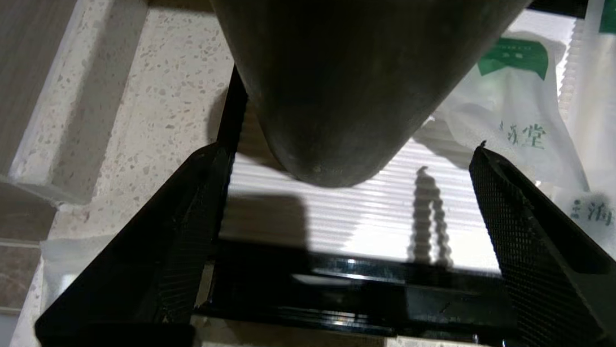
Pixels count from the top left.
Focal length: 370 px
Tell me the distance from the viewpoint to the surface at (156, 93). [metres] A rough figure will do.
0.25 metres.
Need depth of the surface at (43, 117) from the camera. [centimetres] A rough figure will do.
19 centimetres.
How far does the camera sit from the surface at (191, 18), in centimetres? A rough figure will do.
27 centimetres.
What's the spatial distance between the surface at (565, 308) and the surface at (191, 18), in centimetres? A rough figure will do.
28 centimetres.
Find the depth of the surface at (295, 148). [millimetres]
118 millimetres.
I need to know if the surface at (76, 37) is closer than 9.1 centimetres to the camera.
No.
